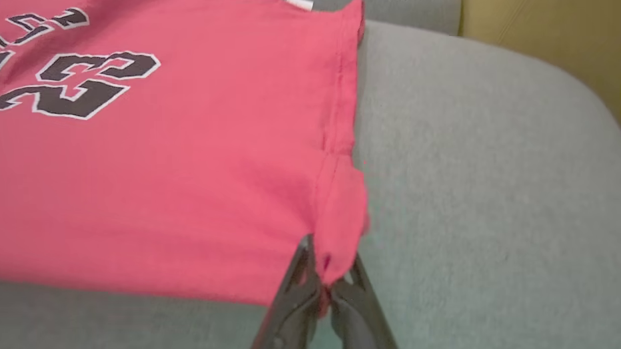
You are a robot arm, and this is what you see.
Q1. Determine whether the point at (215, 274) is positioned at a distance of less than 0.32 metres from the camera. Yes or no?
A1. yes

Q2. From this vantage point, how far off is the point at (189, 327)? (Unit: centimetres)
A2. I'd estimate 17 centimetres.

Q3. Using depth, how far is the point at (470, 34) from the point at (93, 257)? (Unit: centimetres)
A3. Best guess: 51 centimetres.

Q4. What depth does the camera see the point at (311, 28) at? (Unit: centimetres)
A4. It's roughly 30 centimetres from the lens.

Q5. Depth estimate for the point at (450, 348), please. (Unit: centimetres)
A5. Estimated at 17 centimetres.

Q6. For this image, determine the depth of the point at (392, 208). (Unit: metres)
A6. It's about 0.22 metres away.

